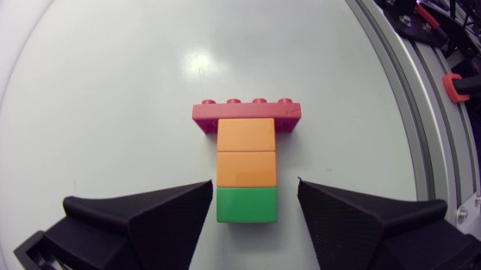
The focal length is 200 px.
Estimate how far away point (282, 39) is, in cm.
16.4
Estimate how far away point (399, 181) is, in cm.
12.8
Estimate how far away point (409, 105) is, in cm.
13.1
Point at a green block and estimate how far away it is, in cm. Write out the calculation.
Pixel: (246, 204)
Edge pixels: (217, 205), (276, 205)
Span in the image = 276 − 217 = 59 px
Real span ≈ 3.3 cm
Depth = focal length × real span ÷ span in the image = 200 × 3.3 ÷ 59 = 11.2 cm
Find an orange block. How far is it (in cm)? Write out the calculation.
Pixel: (246, 168)
Edge pixels: (217, 169), (275, 169)
Span in the image = 275 − 217 = 58 px
Real span ≈ 3.3 cm
Depth = focal length × real span ÷ span in the image = 200 × 3.3 ÷ 58 = 11.4 cm
